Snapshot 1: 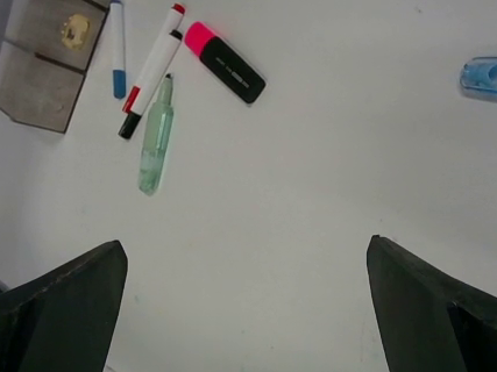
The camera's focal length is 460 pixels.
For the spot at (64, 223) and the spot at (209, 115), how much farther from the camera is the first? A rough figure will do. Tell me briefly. By about 125 mm.
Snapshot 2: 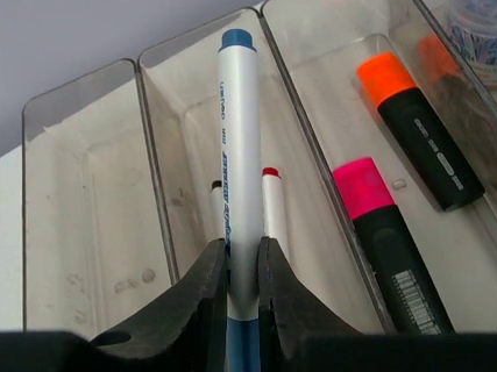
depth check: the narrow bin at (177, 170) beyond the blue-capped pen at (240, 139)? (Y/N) Y.
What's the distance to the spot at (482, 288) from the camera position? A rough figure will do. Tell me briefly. Approximately 218 mm.
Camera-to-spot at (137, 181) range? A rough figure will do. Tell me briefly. Looks like 307 mm.
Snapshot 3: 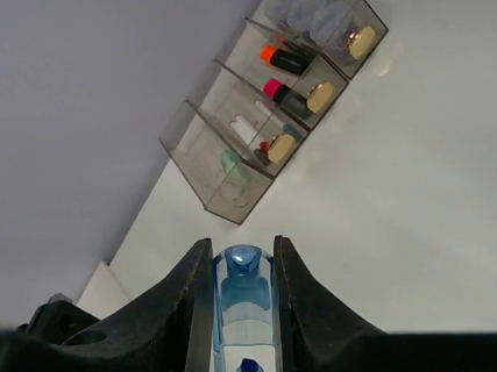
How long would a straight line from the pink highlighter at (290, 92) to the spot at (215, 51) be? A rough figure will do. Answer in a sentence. That's roughly 322 mm.
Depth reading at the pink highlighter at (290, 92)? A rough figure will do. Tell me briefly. Close to 540 mm.
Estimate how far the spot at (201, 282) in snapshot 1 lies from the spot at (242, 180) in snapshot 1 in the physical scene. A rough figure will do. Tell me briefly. Straight line: 94 mm.
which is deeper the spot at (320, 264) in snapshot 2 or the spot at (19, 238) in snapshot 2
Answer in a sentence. The spot at (19, 238) in snapshot 2 is the more distant one.
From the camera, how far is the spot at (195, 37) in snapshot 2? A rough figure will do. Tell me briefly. 286 mm, roughly.
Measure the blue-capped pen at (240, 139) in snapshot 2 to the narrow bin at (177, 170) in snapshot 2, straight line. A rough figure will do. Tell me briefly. 130 mm
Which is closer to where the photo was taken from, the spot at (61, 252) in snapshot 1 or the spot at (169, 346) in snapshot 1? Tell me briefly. The spot at (169, 346) in snapshot 1, I think.
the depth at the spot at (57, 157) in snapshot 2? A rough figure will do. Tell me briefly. 302 mm.
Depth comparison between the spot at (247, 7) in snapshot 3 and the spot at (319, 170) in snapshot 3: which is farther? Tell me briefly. The spot at (247, 7) in snapshot 3, I'd say.
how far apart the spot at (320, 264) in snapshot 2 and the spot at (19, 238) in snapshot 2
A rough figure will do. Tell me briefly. roughly 207 mm
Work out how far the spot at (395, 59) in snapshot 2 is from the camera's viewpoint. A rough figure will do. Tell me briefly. 275 mm from the camera.
